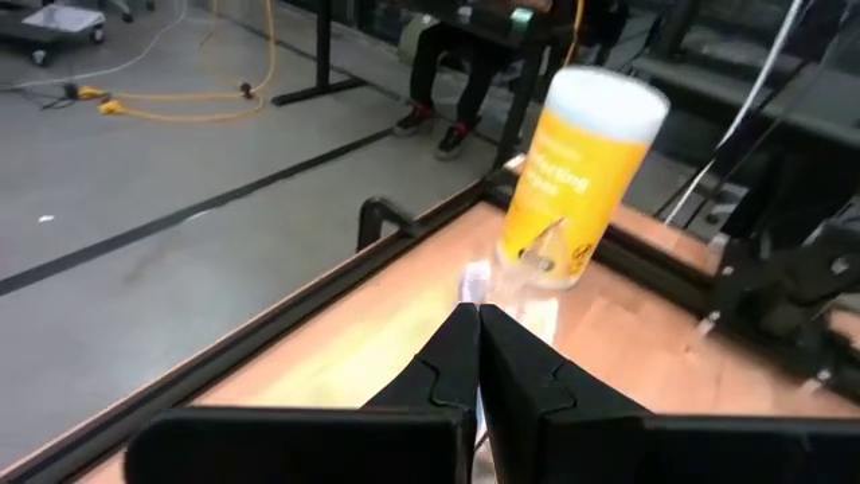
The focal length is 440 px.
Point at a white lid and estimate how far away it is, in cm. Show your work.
Location: (608, 105)
Edge pixels: (551, 84), (661, 121)
Span in the image = sqrt((661 - 551)^2 + (121 - 84)^2) = 116 px
Actual span ≈ 10.1 cm
Distance from the camera = focal length * actual span / span in the image = 440 * 10.1 / 116 = 38.3 cm
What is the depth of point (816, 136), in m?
0.691
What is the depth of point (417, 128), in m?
2.627
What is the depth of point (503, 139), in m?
2.217
